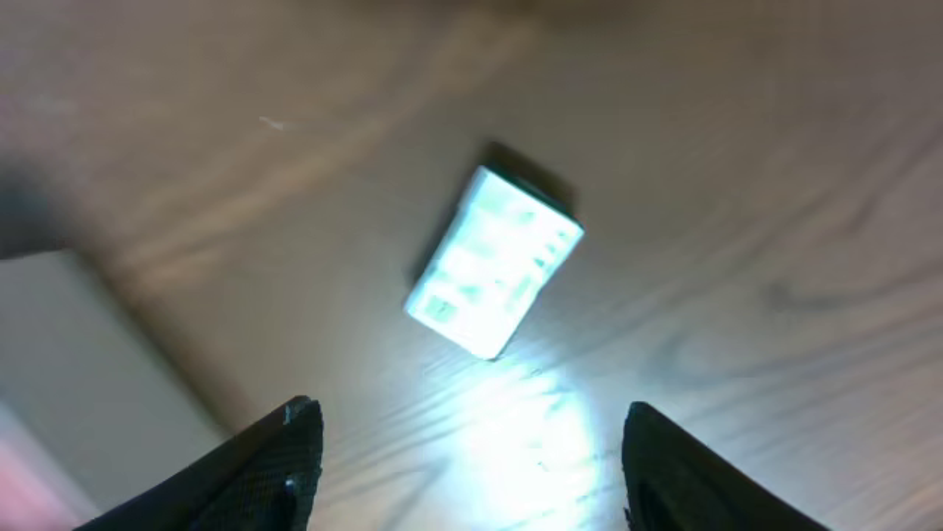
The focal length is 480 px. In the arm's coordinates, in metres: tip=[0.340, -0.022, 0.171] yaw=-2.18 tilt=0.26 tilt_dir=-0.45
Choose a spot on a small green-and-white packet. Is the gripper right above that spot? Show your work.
Small green-and-white packet: pixel (495, 263)
Where the gripper would land: (481, 279)
Gap right in the picture ~ 0.007 m
Gap up in the picture ~ 0.009 m
Picture right, in the arm's axes = (cos(yaw), sin(yaw)) = (cos(-2.18), sin(-2.18)) = (-0.572, -0.820)
Picture up, in the arm's axes = (-sin(yaw), cos(yaw)) = (0.820, -0.572)
Move = gap right * picture right + gap up * picture up = 0.007 * (-0.572, -0.820) + 0.009 * (0.820, -0.572) = (0.003, -0.011) m
Goal = tip + move = (0.340, -0.022) + (0.003, -0.011) = (0.343, -0.033) m
Distance to move = sqrt(0.003**2 + (-0.011)**2) = 0.011 m
Lined up (within 0.02 m)? 0.011 < 0.02, so yes
